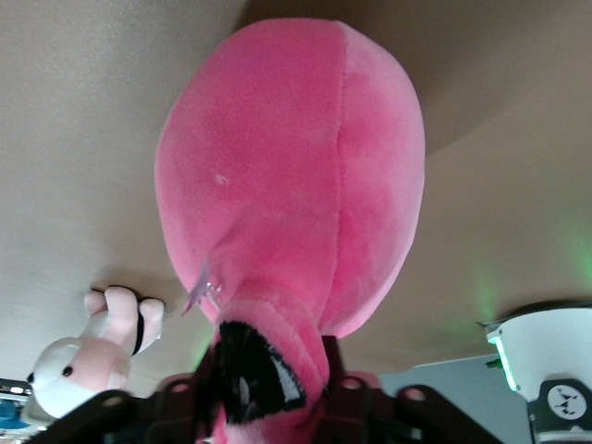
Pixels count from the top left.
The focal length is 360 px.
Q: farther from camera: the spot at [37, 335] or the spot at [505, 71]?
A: It's the spot at [37, 335].
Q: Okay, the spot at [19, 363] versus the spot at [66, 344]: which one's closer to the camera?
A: Should be the spot at [66, 344].
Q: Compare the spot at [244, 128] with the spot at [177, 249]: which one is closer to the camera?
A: The spot at [244, 128] is closest.
